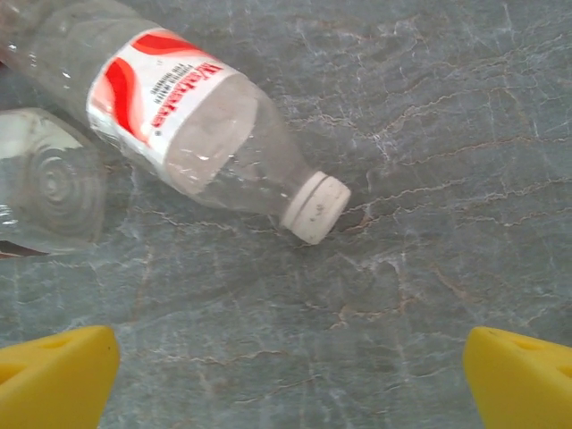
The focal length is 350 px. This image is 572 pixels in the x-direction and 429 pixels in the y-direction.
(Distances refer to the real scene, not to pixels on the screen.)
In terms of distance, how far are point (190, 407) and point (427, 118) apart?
8.05 inches

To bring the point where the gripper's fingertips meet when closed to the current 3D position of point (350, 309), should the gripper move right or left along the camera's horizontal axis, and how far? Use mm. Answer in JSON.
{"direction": "right", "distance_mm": 31}

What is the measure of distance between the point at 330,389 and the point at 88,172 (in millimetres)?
164

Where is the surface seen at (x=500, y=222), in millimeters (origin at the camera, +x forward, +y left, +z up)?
(189, -115, -6)

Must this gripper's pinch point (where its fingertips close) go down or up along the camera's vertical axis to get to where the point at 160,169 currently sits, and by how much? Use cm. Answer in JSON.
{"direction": "up", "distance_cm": 5.4}

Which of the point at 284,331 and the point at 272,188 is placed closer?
the point at 272,188

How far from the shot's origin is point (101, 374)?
8.7 centimetres

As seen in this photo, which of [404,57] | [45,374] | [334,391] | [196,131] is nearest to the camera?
[45,374]

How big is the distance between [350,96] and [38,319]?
216 mm

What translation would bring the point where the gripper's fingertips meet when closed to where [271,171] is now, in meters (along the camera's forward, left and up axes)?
(0.059, 0.008, 0.053)

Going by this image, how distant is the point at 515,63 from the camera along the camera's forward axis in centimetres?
21.8

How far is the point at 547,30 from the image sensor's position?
0.737ft

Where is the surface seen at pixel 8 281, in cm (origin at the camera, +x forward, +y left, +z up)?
(18.9, 15.4, -3.9)

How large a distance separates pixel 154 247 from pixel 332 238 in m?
0.098

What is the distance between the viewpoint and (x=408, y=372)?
16.9cm

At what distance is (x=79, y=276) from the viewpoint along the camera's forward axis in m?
0.189

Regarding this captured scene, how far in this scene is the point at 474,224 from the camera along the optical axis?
0.189 meters

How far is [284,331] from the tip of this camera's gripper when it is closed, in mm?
88

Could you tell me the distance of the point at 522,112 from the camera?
8.20 inches

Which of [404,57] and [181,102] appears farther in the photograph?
[404,57]

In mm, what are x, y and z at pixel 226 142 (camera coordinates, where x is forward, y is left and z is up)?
(148, 27, 29)

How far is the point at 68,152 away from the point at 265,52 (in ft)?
0.437

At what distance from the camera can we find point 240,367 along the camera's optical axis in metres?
0.173

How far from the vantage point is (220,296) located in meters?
0.183

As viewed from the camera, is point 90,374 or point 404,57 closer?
point 90,374

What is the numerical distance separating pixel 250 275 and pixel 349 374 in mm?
69

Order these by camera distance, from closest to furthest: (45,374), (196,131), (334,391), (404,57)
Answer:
(45,374)
(196,131)
(334,391)
(404,57)
